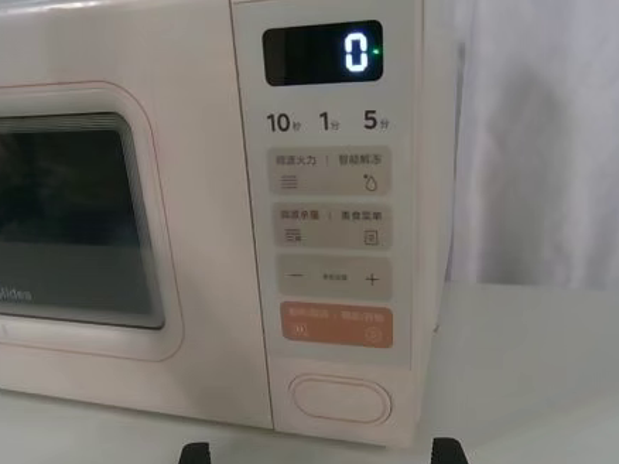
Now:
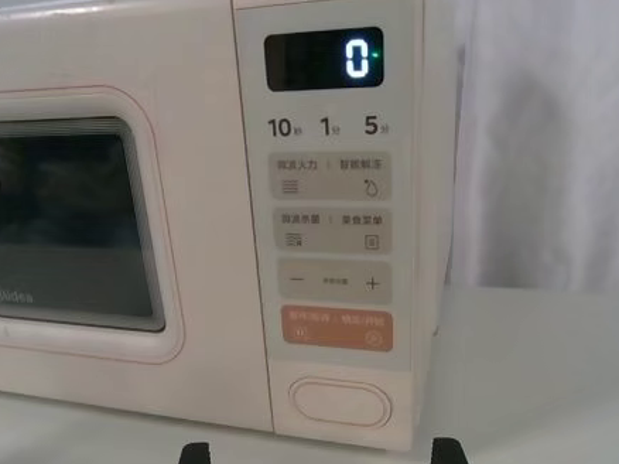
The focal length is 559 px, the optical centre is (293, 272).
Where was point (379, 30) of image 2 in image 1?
[378, 23]
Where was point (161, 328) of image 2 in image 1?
[160, 326]
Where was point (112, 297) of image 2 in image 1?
[111, 295]
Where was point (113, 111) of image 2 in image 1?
[112, 106]
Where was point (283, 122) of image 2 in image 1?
[282, 117]
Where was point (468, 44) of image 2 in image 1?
[468, 41]
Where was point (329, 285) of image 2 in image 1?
[329, 281]
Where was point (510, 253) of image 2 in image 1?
[511, 251]
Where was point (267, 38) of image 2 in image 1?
[266, 32]
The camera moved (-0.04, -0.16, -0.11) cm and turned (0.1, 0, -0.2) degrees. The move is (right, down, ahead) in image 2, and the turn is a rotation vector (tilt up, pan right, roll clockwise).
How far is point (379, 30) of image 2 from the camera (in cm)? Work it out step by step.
Match in image 1: (378, 23)
Lens distortion: small
Corrected for the turn = (378, 23) rotated by (-0.1, 0, 0.2) degrees = (379, 24)
Parallax in y = 24 - 30 = -6 px, too small to triangulate
Depth by eye ≈ 23.0 cm
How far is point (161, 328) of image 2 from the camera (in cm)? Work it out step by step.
Match in image 1: (160, 326)
Lens distortion: small
Corrected for the turn = (160, 326) rotated by (-0.1, 0, 0.2) degrees = (160, 327)
Parallax in x = 160 - 161 = -1 px, too small to triangulate
Depth by eye ≈ 33.1 cm
